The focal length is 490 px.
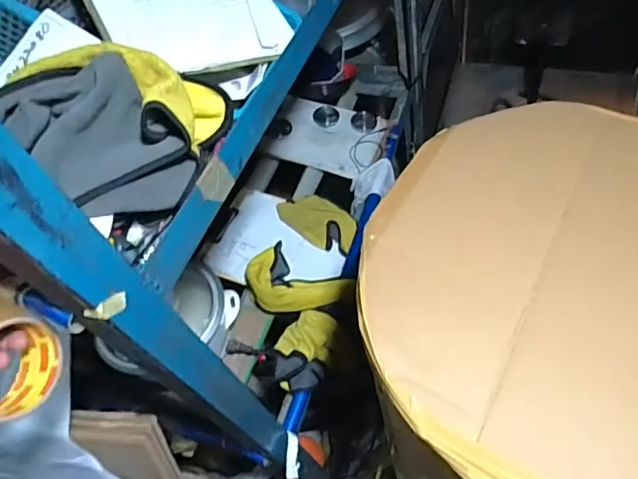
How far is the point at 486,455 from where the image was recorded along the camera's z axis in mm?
403

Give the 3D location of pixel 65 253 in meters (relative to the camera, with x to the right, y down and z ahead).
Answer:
(-0.172, 0.008, 0.364)

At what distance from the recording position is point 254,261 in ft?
3.437

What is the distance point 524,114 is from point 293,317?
0.633m

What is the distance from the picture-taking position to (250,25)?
24.56 inches

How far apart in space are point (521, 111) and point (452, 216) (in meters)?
0.183

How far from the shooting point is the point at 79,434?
780mm

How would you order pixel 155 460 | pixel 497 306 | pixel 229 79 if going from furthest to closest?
1. pixel 155 460
2. pixel 229 79
3. pixel 497 306

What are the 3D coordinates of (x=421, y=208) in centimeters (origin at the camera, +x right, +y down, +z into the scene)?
(12.5, -3.8, 57.7)

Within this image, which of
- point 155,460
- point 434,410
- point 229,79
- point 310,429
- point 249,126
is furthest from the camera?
point 310,429

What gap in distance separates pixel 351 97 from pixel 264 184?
405 mm

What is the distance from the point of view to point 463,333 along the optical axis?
49.0 centimetres

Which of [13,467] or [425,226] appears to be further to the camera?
[13,467]

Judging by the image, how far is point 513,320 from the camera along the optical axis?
1.612 feet

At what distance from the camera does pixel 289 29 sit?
63.5 centimetres

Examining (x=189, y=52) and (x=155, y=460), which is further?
(x=155, y=460)

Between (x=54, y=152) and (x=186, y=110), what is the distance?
0.117m

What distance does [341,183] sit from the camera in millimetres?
1264

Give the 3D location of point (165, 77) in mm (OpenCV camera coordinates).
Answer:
(-144, -156, 474)

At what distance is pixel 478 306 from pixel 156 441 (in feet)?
1.728

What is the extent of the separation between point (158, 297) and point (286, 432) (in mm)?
495

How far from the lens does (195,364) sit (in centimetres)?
55.9

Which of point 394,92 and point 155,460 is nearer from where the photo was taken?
point 155,460
